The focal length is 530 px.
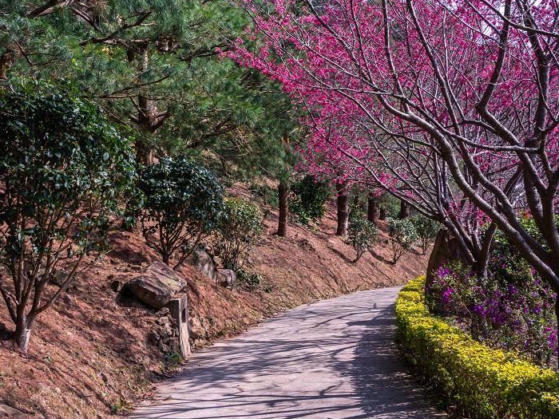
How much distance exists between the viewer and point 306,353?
785cm

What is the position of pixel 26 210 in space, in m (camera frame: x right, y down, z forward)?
(-2.32, 0.00, 4.88)

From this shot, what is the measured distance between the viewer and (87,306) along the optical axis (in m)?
7.08

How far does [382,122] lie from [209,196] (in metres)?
3.51

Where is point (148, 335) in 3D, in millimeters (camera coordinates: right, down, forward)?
(-1782, 1705, 7278)

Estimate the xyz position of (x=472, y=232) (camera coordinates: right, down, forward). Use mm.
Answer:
(3060, 362, 8326)

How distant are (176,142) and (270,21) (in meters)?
3.19

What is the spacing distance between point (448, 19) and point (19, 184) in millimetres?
5487

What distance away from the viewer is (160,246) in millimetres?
10071

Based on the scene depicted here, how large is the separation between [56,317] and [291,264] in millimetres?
9306

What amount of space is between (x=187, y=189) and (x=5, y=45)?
12.4ft

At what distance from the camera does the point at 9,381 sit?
457 cm

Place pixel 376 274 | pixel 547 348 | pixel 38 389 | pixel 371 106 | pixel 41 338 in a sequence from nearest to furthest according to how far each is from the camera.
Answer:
pixel 38 389 → pixel 41 338 → pixel 547 348 → pixel 371 106 → pixel 376 274

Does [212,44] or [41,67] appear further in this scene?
[212,44]

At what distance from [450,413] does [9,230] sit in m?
4.58

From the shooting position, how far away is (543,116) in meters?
5.06

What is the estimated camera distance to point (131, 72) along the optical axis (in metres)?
7.73

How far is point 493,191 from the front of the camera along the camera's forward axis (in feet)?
16.2

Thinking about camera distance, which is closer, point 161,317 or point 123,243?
point 161,317

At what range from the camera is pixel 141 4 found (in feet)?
18.7

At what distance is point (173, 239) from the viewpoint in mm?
9539

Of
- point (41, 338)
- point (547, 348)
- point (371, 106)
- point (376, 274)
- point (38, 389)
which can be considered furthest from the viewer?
point (376, 274)

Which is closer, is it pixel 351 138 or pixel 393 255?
pixel 351 138
